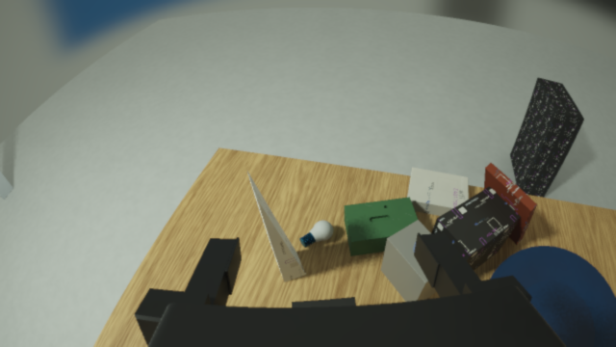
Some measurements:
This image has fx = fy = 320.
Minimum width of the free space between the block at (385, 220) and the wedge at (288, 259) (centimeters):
6.7 cm
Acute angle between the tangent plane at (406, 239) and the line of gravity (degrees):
90°
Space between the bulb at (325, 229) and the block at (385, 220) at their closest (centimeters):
1.9 cm
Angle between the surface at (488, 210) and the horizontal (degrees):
0°
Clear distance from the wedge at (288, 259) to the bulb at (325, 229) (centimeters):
1.2 cm
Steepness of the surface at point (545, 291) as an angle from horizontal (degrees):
0°
